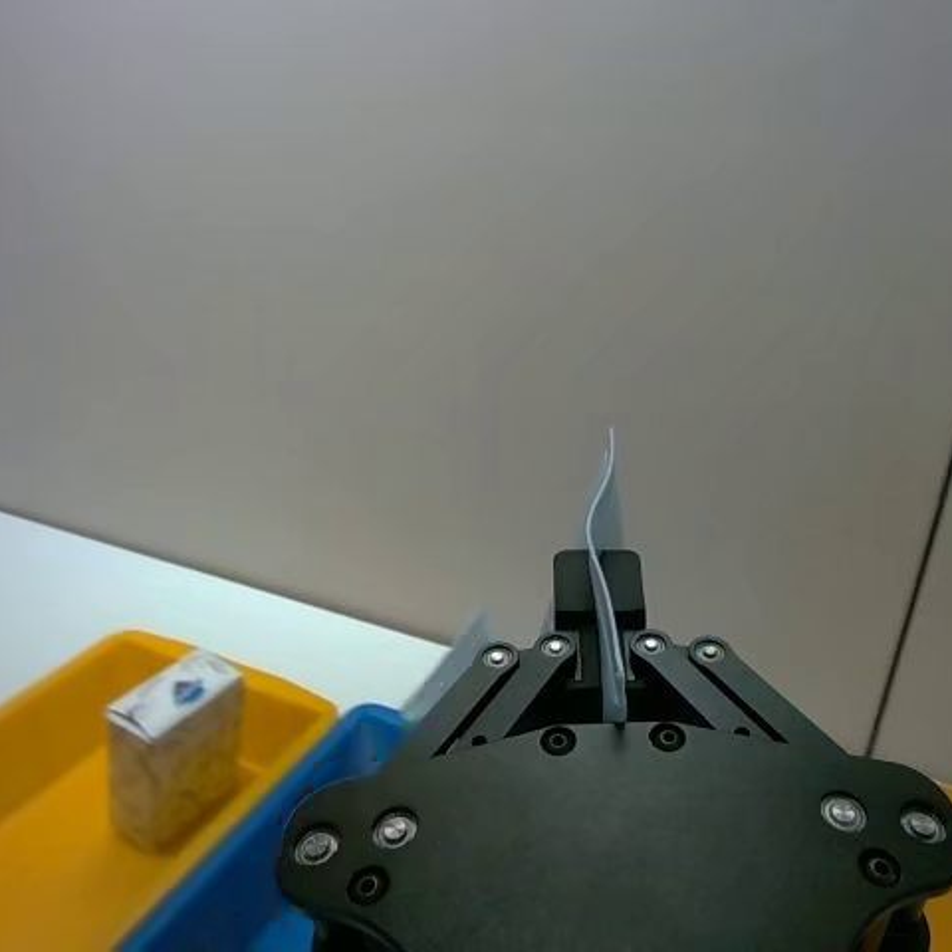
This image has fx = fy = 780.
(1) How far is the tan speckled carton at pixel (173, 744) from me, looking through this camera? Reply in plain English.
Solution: Along the camera's viewing axis, the tan speckled carton at pixel (173, 744) is 386 mm out.
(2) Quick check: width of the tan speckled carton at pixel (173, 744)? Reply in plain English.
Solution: The tan speckled carton at pixel (173, 744) has a width of 72 mm.
